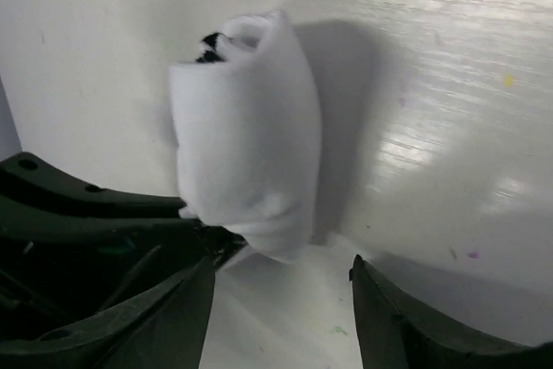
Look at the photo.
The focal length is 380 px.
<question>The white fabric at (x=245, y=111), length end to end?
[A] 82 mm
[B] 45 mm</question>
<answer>[A] 82 mm</answer>
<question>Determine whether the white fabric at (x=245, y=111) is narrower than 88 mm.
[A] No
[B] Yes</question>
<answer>[B] Yes</answer>
